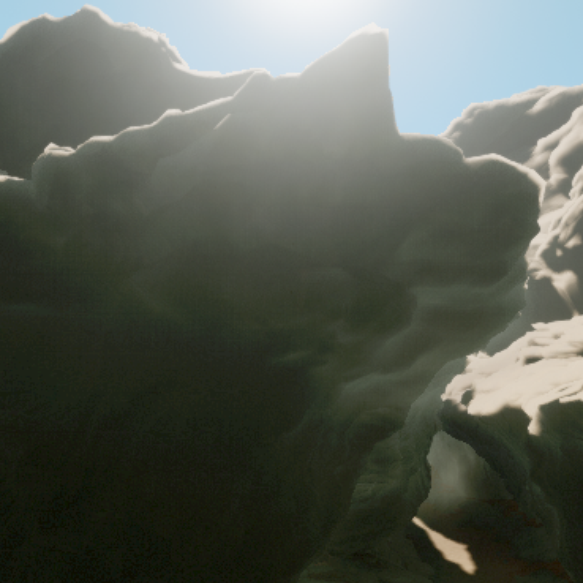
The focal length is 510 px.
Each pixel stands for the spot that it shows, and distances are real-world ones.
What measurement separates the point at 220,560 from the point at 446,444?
128 ft

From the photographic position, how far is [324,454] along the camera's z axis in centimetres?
1453

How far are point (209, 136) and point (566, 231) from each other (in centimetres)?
5159

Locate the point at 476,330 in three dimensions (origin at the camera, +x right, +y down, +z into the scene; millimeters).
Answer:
(4929, 1017, 14092)

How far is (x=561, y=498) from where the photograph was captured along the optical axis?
76.9 feet

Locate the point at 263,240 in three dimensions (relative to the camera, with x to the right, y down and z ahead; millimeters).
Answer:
(-709, -1228, 11909)

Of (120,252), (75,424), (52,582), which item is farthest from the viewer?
(120,252)

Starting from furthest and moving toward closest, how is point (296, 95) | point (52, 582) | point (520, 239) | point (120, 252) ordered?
1. point (120, 252)
2. point (296, 95)
3. point (520, 239)
4. point (52, 582)

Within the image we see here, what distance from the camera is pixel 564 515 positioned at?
77.2ft

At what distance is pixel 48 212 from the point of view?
15.0 meters

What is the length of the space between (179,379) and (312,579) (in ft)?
50.3

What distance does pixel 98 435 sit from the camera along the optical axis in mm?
10880

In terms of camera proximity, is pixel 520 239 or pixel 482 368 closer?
pixel 520 239

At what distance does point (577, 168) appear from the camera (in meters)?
69.0

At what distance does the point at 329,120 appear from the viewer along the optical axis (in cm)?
1242

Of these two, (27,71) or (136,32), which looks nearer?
(27,71)

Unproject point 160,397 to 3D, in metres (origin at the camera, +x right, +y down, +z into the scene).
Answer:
(-2.93, 2.31, 11.11)

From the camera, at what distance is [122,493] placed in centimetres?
1029

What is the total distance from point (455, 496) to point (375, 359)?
37854mm

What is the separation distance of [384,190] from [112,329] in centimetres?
757

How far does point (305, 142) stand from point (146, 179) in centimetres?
531

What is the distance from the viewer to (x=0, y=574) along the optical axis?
389 inches
